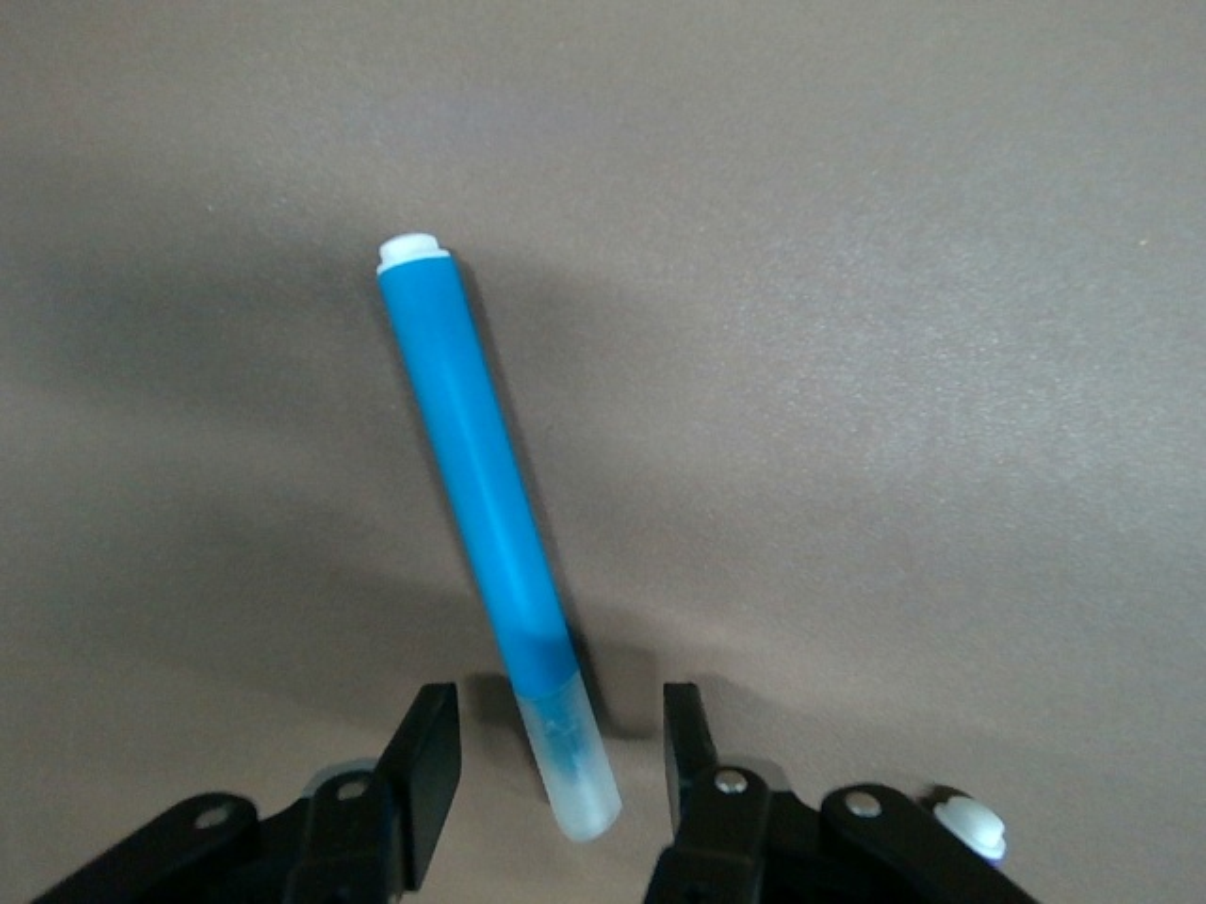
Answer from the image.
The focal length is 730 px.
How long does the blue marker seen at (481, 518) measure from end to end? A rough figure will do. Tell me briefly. 5 in end to end.
